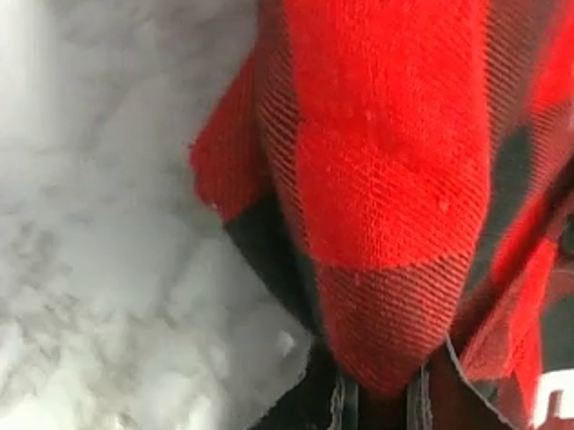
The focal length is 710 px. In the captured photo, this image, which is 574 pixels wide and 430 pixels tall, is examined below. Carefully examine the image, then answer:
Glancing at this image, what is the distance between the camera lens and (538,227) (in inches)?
7.15

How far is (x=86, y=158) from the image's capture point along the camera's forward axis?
119 millimetres

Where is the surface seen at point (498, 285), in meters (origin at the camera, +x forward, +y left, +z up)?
(0.167, -0.051, -0.017)

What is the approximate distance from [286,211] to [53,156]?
0.037m

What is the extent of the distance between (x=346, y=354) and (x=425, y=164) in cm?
3.3

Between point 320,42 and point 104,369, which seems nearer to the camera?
point 320,42

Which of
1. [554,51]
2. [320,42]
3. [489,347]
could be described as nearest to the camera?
[320,42]

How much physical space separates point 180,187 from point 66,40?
0.034 metres

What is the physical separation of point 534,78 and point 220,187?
0.063 meters

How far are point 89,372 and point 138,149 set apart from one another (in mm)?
41

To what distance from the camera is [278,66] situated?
0.332 feet

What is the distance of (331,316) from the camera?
0.109 meters

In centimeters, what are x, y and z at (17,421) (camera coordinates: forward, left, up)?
(12.5, 4.5, -3.5)

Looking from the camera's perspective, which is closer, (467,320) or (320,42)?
(320,42)

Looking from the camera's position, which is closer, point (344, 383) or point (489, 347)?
point (344, 383)

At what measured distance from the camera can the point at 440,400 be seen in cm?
9.5

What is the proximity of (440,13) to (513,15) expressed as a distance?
2.7 centimetres

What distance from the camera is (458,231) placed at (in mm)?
106

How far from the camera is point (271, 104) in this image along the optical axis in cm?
10.4

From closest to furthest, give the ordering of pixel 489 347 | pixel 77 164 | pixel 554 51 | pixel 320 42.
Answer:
pixel 320 42 < pixel 77 164 < pixel 554 51 < pixel 489 347

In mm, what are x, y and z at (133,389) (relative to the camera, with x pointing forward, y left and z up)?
(141, 29, -34)

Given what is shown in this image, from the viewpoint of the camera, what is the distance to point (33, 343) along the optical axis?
0.123 metres

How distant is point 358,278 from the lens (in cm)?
10.5
